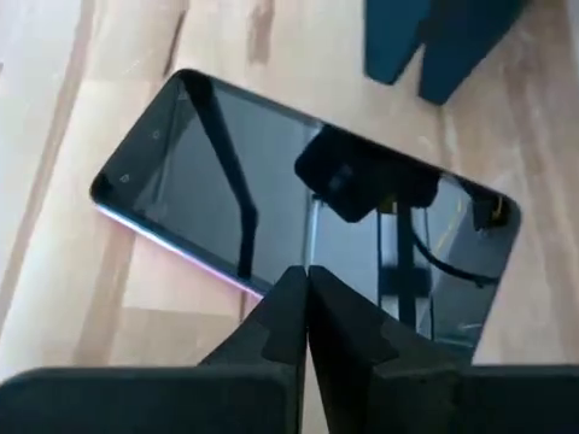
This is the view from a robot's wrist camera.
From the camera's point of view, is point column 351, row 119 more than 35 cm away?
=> no
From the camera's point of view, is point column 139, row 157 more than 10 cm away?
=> yes
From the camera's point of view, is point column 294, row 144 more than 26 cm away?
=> no
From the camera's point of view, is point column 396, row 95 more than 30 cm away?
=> no
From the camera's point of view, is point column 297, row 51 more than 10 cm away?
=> yes
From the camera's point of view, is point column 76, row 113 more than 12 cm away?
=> yes
